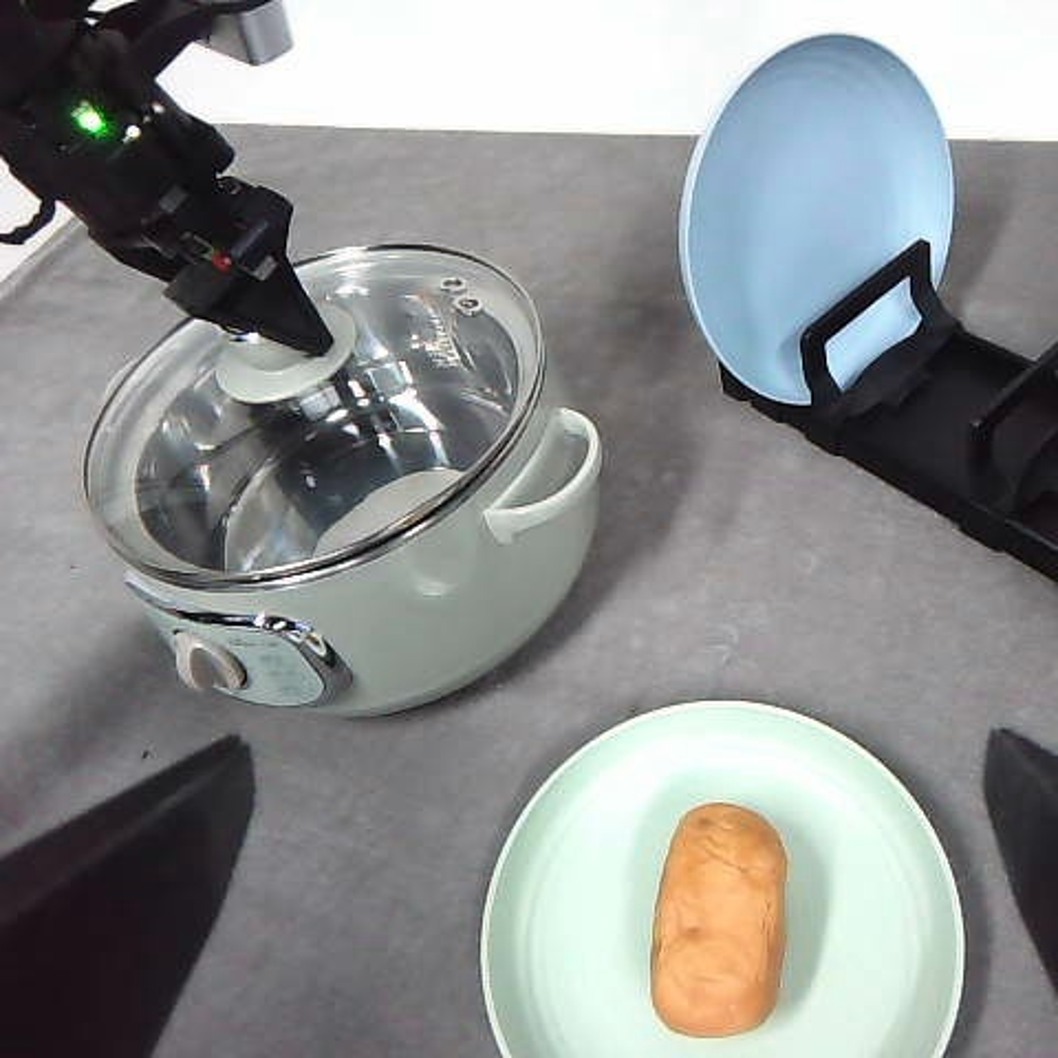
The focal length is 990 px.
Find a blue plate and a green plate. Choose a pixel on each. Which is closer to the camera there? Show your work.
Blue plate: at (823, 166), depth ≈ 57.5 cm
Green plate: at (871, 981), depth ≈ 40.7 cm
Comparison: 40.7 < 57.5
Closer: green plate
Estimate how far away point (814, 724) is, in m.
0.460
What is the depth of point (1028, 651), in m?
0.493
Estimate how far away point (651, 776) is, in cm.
47.7
